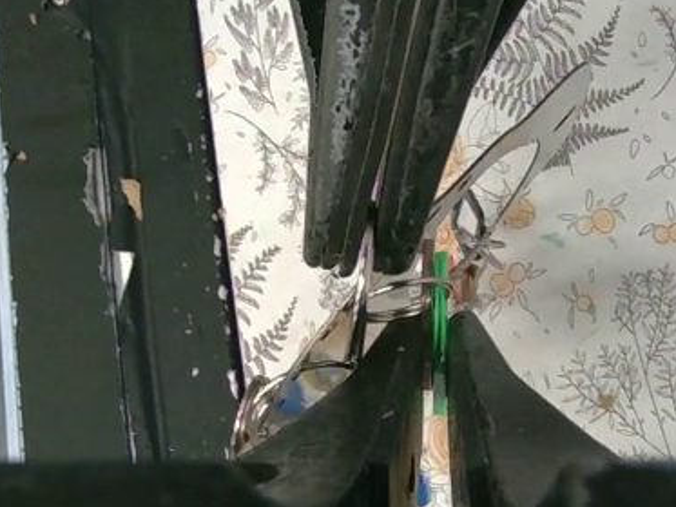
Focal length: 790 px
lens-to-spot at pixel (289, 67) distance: 43.9 centimeters.
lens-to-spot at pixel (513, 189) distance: 39.5 centimeters.
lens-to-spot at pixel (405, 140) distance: 10.3 centimeters.
